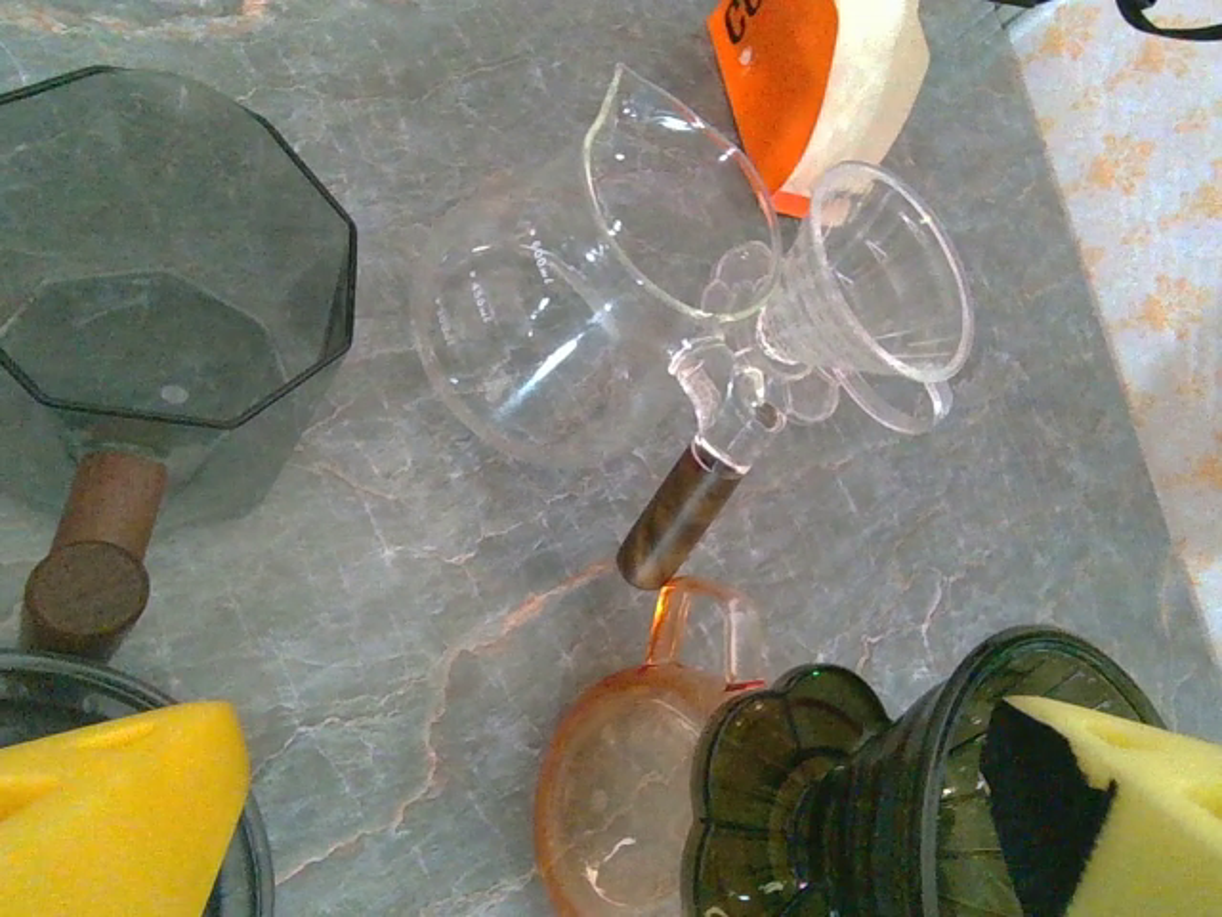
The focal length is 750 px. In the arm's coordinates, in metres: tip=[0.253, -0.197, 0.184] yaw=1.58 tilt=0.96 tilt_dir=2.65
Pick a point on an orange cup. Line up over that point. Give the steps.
Orange cup: at (621, 765)
Spot straight below the gripper: (301, 737)
Error right in the picture ≈ 0.115 m
Error up in the picture ≈ -0.010 m
Picture right, in the arm's axes = (cos(yaw), sin(yaw)) = (cos(1.58), sin(1.58)) = (-0.009, 1.000)
Picture up, in the arm's axes = (-sin(yaw), cos(yaw)) = (-1.000, -0.009)
Move = error right × picture right + error up × picture up = 0.115 × (-0.009, 1.000) + (-0.010) × (-1.000, -0.009) = (0.009, 0.115) m
New position = tip + move = (0.253, -0.197) + (0.009, 0.115) = (0.262, -0.082) m
Distance to move = √(0.009² + 0.115²) = 0.115 m
Lined up already (within 0.02 m)? 0.115 ≥ 0.02, so no
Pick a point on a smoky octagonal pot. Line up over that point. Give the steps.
Smoky octagonal pot: at (172, 287)
Spot straight below the gripper: (301, 737)
Error right in the picture ≈ -0.058 m
Error up in the picture ≈ 0.089 m
Picture right, in the arm's axes = (cos(yaw), sin(yaw)) = (cos(1.58), sin(1.58)) = (-0.009, 1.000)
Picture up, in the arm's axes = (-sin(yaw), cos(yaw)) = (-1.000, -0.009)
Move = error right × picture right + error up × picture up = -0.058 × (-0.009, 1.000) + 0.089 × (-1.000, -0.009) = (-0.088, -0.059) m
New position = tip + move = (0.253, -0.197) + (-0.088, -0.059) = (0.165, -0.256) m
Distance to move = √((-0.088)² + (-0.059)²) = 0.106 m
Lined up already (within 0.02 m)? 0.106 ≥ 0.02, so no
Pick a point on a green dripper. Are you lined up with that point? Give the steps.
Green dripper: at (917, 784)
Spot straight below the gripper: (301, 737)
Error right in the picture ≈ 0.076 m
Error up in the picture ≈ -0.009 m
Picture right, in the arm's axes = (cos(yaw), sin(yaw)) = (cos(1.58), sin(1.58)) = (-0.009, 1.000)
Picture up, in the arm's axes = (-sin(yaw), cos(yaw)) = (-1.000, -0.009)
Move = error right × picture right + error up × picture up = 0.076 × (-0.009, 1.000) + (-0.009) × (-1.000, -0.009) = (0.008, 0.076) m
New position = tip + move = (0.253, -0.197) + (0.008, 0.076) = (0.261, -0.121) m
Distance to move = √(0.008² + 0.076²) = 0.076 m
Lined up (within 0.02 m)? 0.076 ≥ 0.02, so no
